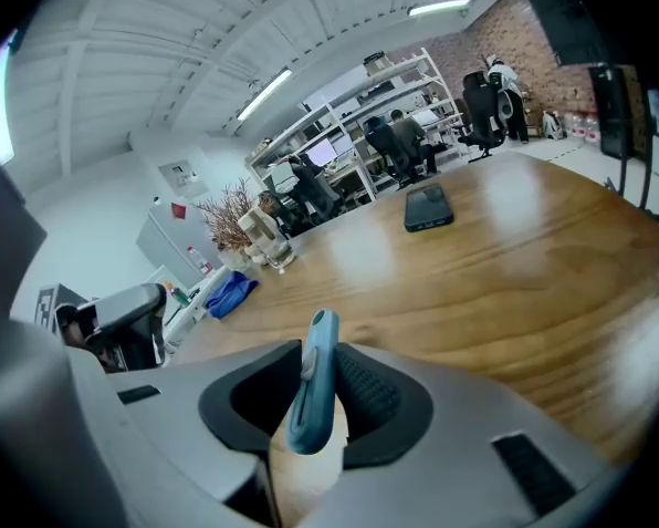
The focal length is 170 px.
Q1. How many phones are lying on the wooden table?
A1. There is one phone on the table.

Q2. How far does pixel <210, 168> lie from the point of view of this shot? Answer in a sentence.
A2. Pixel <210, 168> sits 202.3 centimeters from the camera.

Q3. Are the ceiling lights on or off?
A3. The ceiling lights are on.

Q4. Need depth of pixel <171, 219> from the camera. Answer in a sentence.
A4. The camera depth at pixel <171, 219> is 110.3 centimeters.

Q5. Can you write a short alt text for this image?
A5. A gripper holds a blue handheld tool over a wooden table in a busy office with shelves, desks and a brick wall.

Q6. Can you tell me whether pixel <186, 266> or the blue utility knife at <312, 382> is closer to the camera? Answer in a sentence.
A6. In the depth comparison of pixel <186, 266> and the blue utility knife at <312, 382>, the closer one is the blue utility knife at <312, 382>.

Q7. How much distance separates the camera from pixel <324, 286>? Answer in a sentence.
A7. From the lens, pixel <324, 286> is about 25.7 centimeters away.

